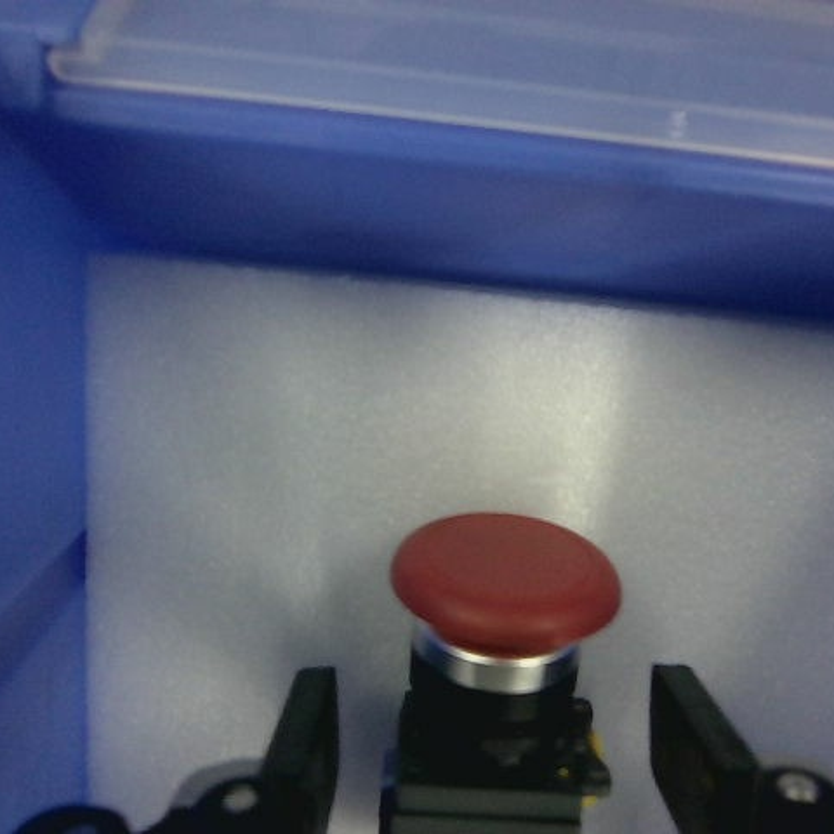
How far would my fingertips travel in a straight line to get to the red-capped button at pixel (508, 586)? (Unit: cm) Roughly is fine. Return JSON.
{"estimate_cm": 4}
